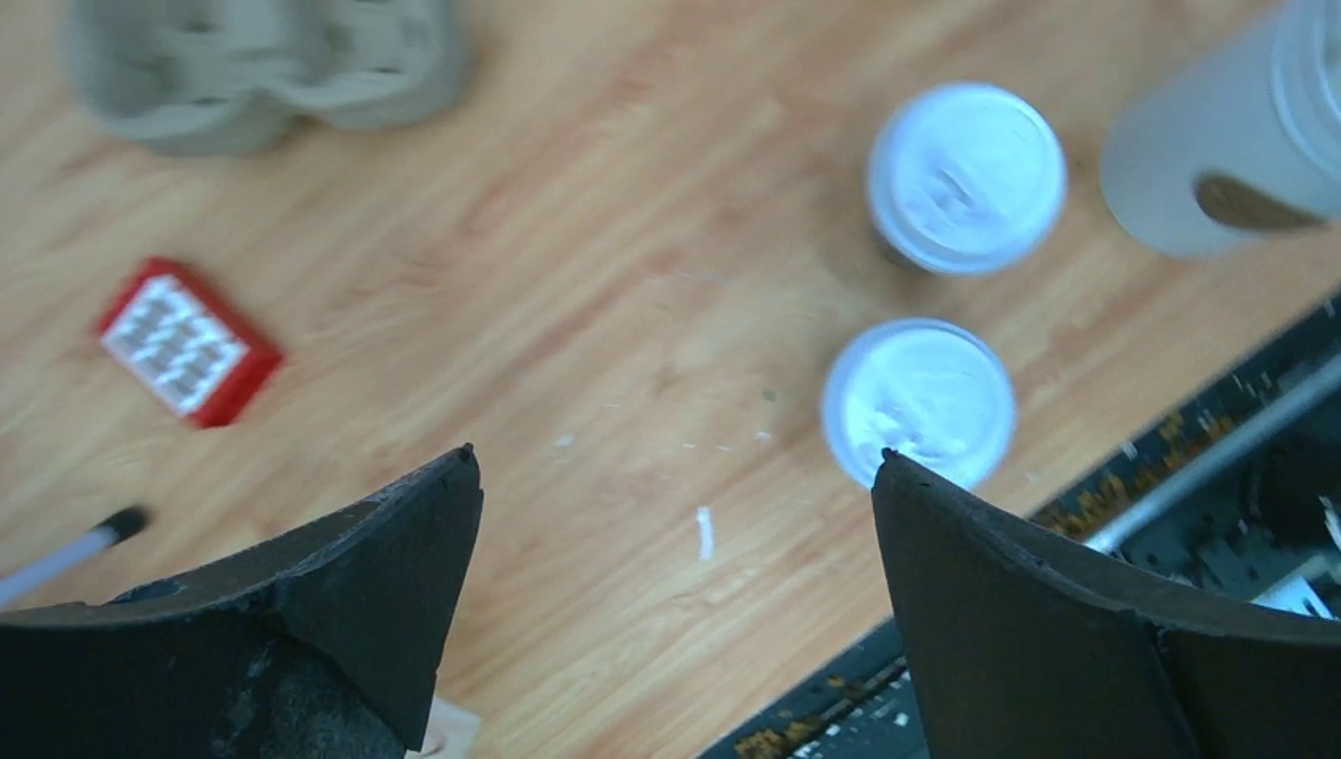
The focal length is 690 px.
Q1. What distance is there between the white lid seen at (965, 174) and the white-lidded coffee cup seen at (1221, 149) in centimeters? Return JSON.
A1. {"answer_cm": 12.0}

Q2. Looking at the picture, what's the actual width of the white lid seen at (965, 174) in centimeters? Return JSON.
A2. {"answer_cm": 8.9}

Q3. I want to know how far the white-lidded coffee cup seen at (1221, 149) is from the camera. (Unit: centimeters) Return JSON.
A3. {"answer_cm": 31.5}

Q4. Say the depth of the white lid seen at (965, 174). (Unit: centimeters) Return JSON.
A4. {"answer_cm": 31.8}

